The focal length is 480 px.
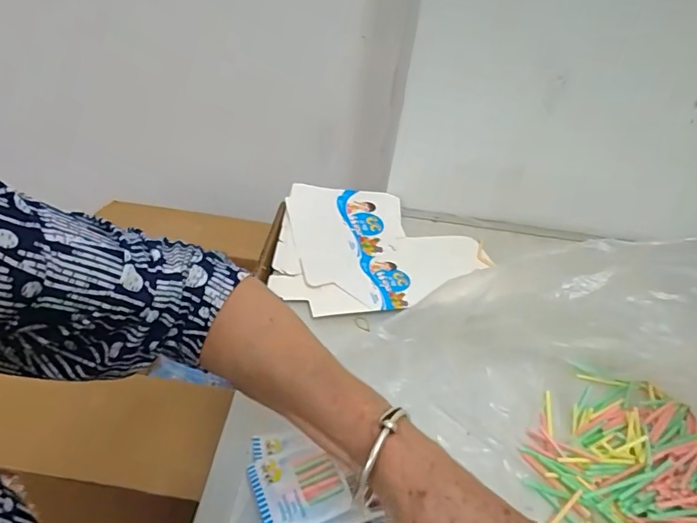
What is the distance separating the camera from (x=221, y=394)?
0.567m

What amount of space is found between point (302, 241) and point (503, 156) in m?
0.386

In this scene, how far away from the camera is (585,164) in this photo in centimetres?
76.5

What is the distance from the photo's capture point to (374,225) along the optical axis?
68.3cm

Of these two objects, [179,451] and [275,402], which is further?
[179,451]

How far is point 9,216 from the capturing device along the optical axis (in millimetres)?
222

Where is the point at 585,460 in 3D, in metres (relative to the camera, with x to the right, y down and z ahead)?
(0.205, 0.172, 0.416)

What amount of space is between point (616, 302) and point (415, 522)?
33.0 cm

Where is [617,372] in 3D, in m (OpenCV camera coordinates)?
(0.265, 0.110, 0.473)

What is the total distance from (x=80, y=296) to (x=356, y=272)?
0.376 meters

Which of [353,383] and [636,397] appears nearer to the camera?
[353,383]

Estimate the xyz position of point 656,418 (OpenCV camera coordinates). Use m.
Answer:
(0.301, 0.154, 0.468)

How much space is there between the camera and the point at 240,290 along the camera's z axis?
1.003 ft

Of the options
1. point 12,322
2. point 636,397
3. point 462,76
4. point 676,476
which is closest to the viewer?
point 12,322

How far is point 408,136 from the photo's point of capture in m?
0.851

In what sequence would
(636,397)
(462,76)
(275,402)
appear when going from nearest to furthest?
1. (275,402)
2. (636,397)
3. (462,76)

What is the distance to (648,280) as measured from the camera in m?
0.427

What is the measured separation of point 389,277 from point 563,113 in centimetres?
37.2

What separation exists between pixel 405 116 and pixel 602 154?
319 mm

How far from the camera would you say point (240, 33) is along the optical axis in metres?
0.829

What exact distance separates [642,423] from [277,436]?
1.143 ft

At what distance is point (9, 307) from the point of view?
0.226 meters

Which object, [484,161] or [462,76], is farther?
[484,161]
